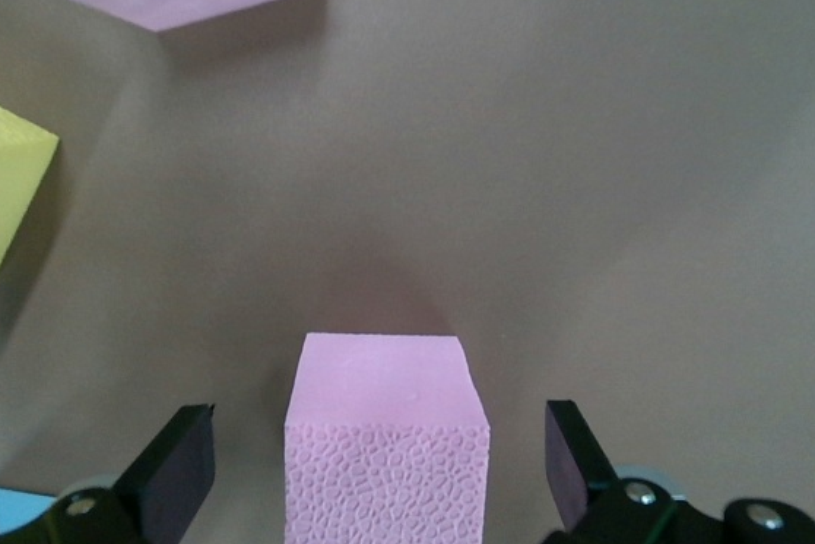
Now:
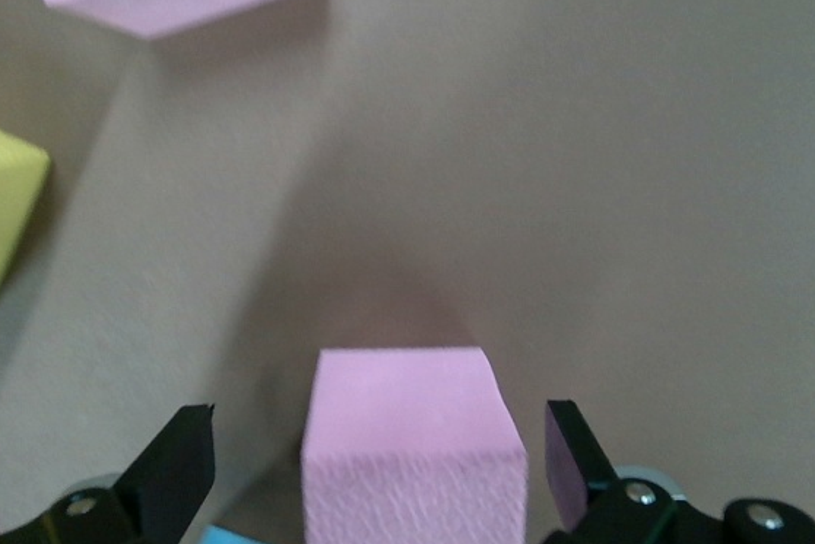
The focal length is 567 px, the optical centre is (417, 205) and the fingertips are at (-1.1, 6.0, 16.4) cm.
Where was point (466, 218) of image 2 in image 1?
[448, 214]
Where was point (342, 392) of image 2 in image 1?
[324, 370]
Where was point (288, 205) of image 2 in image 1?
[281, 195]
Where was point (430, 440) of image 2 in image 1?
[403, 415]
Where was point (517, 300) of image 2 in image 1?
[494, 293]
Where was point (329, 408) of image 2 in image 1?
[312, 383]
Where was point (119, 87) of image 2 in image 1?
[127, 77]
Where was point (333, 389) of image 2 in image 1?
[316, 367]
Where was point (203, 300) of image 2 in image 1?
[198, 284]
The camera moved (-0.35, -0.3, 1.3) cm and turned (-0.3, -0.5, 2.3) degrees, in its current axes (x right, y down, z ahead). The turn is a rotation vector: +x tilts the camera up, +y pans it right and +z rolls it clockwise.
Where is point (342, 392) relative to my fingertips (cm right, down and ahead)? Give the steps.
In image 1: (324, 370)
Lens distortion: small
With the camera's turn undone = (324, 370) rotated by (0.3, 0.5, -2.3) degrees = (336, 370)
Disparity in y = 370 - 392 = -22 px
Pixels from centre = 370 - 205 = 165 px
Depth = (focal length · move down - pixels from centre · move ahead) / disparity = (567 · (-0.3) - 165 · 1.3) / (-22) = (-170.1 - 214.5) / (-22) = -384.6 / (-22) = 17.5 cm
Right of the camera = (x - centre x) · depth / focal length = (342 - 417) · 17.5 / 567 = -2.3 cm
Down from the camera = (y - centre y) · depth / focal length = (392 - 205) · 17.5 / 567 = 5.8 cm
Offset = (right, down, depth) - fingertips = (-2.3, 5.8, 17.5) - (-1.1, 6.0, 16.4) = (-1.2, -0.2, 1.1) cm
Would the fingertips close on that exact spot? maybe
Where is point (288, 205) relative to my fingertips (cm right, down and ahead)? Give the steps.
In image 1: (281, 195)
Lens distortion: small
With the camera's turn undone = (281, 195) rotated by (0.3, 0.5, -2.3) degrees = (286, 197)
Disparity in y = 197 - 205 = -8 px, too small to triangulate
Depth ≈ 19.5 cm
Right of the camera = (x - centre x) · depth / focal length = (288 - 417) · 19.5 / 567 = -4.4 cm
Down from the camera = (y - centre y) · depth / focal length = (205 - 205) · 19.5 / 567 = 0.0 cm
Offset = (right, down, depth) - fingertips = (-4.4, 0.0, 19.5) - (-1.1, 6.0, 16.4) = (-3.3, -6.0, 3.1) cm
Would the fingertips close on that exact spot? no
